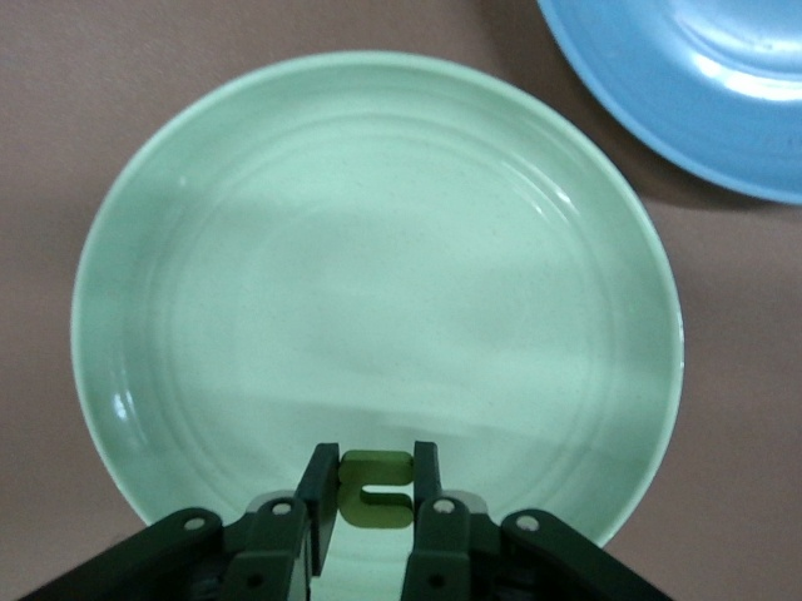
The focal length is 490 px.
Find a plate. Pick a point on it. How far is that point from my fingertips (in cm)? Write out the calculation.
Where the fingertips would meet: at (374, 489), depth ≈ 16.4 cm
Plate: at (376, 251), depth ≈ 16.9 cm
Ahead = object depth − fingertip depth = 16.9 − 16.4 = 0.5 cm
Right of the fingertips ≈ 0.0 cm
Down from the fingertips ≈ -8.1 cm
Distance = √(ahead² + right² + down²) = √(0.5² + 0.0² + (-8.1)²) = 8.1 cm
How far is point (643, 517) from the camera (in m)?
0.191
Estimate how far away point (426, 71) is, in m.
0.132
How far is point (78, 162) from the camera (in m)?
0.173
